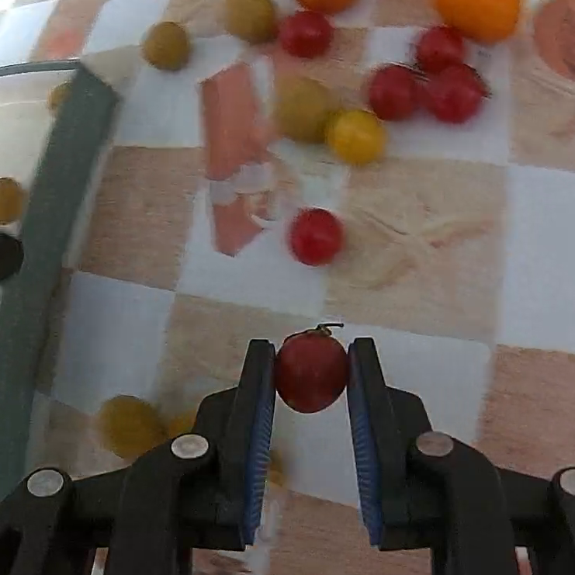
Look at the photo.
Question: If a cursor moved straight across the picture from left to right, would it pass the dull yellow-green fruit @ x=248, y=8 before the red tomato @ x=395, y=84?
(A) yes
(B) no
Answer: A

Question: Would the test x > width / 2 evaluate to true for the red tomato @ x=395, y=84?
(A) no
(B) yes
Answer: B

